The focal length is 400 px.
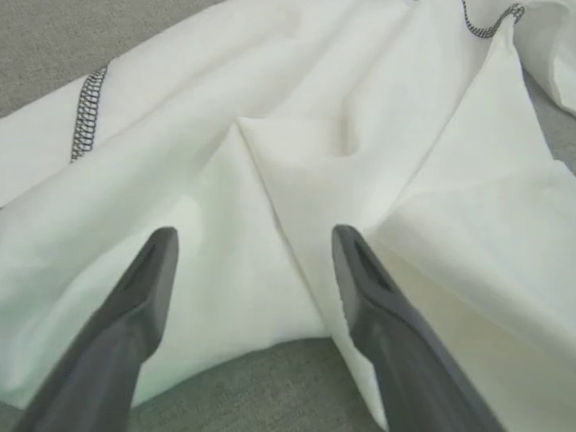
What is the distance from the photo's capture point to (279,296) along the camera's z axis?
13.6 cm

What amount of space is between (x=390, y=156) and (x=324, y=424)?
0.110 meters

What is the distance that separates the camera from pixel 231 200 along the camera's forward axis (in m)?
0.148

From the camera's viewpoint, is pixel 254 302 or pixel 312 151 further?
pixel 312 151

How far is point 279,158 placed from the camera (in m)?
0.157

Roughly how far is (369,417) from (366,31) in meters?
0.201

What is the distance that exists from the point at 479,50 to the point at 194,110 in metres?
0.199

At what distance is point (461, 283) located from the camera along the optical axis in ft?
0.454

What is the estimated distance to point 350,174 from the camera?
0.159 meters

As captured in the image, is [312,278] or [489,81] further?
[489,81]

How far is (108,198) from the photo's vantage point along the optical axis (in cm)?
12.5

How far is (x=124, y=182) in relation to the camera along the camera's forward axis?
12.9 cm

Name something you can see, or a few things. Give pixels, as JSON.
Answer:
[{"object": "garment", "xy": [337, 80]}]

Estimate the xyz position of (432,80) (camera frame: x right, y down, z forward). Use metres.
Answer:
(0.080, -0.076, 0.230)

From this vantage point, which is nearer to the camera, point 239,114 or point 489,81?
point 239,114

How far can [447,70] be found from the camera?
0.243 m

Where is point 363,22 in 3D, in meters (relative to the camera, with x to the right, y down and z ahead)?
(0.044, -0.115, 0.237)
